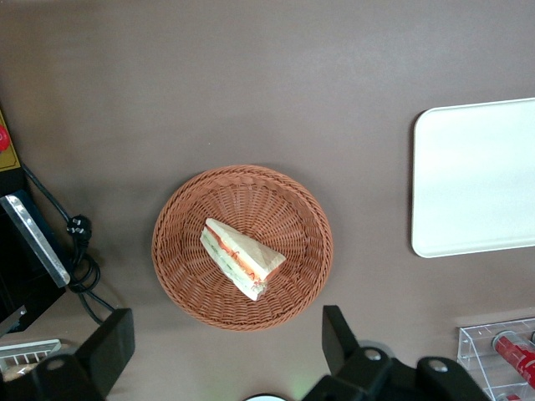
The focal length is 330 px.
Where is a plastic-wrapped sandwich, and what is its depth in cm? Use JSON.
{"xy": [246, 261], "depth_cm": 47.5}
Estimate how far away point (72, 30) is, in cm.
47.7
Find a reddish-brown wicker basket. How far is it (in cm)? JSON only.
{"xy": [259, 200], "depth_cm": 54.2}
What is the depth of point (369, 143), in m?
0.540
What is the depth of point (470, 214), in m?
0.581
